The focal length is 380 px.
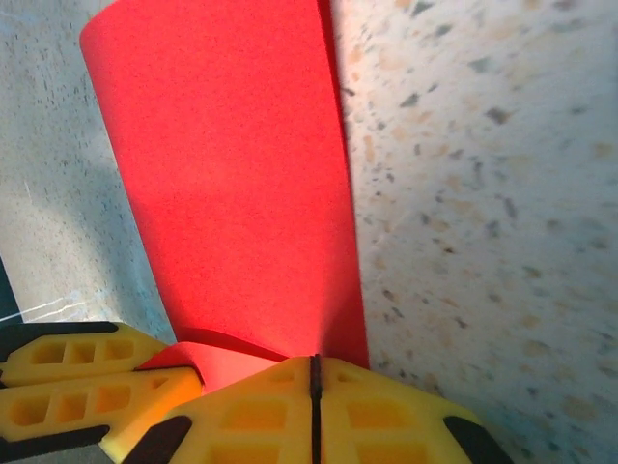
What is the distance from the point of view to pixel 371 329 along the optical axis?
0.265ft

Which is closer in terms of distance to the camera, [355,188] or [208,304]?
[355,188]

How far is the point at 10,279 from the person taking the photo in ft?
1.791

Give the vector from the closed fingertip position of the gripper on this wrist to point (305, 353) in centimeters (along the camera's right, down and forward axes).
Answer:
(-0.3, -0.4, 0.6)

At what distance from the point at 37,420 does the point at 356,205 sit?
12.7 cm

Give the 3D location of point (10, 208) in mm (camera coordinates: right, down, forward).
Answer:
(-299, -27, 372)

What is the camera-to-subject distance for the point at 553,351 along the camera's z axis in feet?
0.185

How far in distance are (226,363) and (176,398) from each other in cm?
2.5

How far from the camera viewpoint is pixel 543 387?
2.32 inches

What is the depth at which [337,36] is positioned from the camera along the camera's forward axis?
6.7 cm

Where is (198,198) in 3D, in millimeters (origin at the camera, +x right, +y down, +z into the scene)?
(-33, -11, 113)

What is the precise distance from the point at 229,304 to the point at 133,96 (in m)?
0.074

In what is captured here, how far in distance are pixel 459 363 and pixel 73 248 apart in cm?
24.7

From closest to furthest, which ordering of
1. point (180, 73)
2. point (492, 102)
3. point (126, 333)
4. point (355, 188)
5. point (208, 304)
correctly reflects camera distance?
point (492, 102) < point (355, 188) < point (180, 73) < point (208, 304) < point (126, 333)

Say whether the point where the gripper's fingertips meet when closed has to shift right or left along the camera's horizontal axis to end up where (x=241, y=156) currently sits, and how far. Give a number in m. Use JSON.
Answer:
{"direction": "left", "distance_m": 0.018}

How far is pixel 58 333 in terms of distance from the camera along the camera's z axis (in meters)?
0.142

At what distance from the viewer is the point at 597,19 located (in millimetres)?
43

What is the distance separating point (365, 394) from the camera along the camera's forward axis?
0.229 ft

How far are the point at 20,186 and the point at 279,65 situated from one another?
32.2cm

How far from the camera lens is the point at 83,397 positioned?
0.410 ft

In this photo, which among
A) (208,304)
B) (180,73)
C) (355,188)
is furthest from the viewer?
(208,304)

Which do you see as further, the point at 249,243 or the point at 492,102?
the point at 249,243

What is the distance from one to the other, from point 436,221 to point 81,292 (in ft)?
0.875

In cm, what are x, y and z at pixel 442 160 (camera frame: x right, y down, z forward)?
(2.1, -1.2, 6.0)

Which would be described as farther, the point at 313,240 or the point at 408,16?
the point at 313,240

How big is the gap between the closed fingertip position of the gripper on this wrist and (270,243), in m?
0.035

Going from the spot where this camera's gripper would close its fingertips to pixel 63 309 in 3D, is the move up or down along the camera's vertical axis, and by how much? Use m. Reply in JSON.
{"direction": "down", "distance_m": 0.029}
